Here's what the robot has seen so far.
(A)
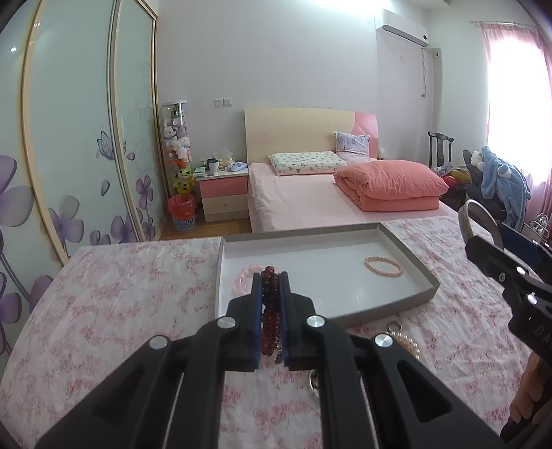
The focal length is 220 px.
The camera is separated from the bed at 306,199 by 5 ft.
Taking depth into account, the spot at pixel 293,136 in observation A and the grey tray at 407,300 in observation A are 7 ft apart.
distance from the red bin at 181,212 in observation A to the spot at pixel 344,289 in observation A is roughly 6 ft
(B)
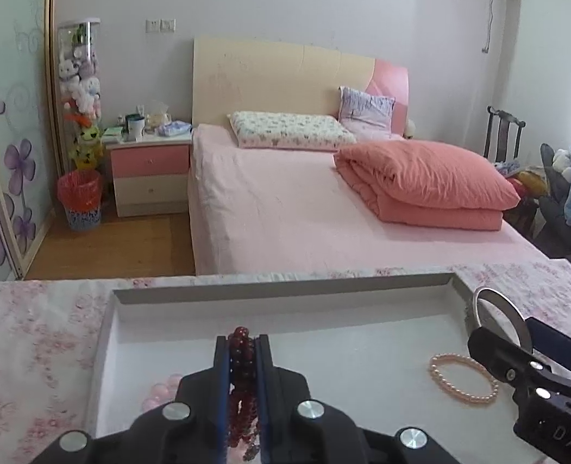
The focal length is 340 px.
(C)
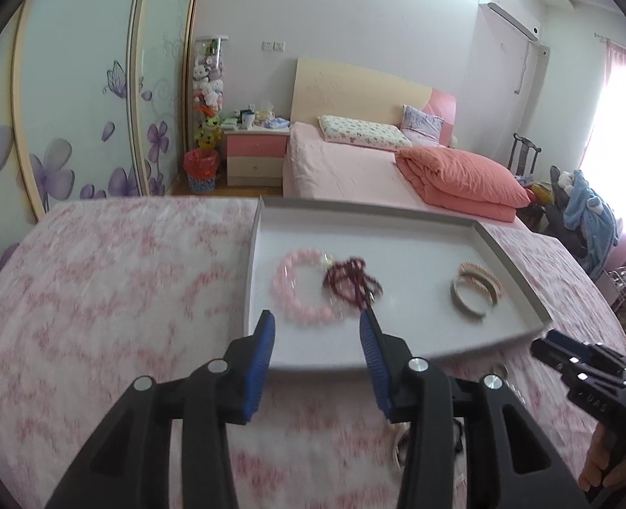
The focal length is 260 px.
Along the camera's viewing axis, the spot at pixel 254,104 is 6 ft out.
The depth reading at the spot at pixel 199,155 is 6 ft.
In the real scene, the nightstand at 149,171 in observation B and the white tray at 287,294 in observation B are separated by 5 ft, point to point.
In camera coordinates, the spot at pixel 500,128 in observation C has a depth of 7 ft.
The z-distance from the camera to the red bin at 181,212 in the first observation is 6 ft.
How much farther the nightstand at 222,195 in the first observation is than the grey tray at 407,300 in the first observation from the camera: 6 ft.
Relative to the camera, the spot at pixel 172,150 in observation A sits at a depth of 6 ft.
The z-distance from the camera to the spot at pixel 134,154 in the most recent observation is 4 ft.
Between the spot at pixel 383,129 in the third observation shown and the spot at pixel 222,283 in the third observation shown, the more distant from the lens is the spot at pixel 383,129 in the third observation shown.
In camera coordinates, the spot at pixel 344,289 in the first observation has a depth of 1 ft.
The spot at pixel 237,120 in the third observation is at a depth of 6 ft.
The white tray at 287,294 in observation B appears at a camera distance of 1 ft.
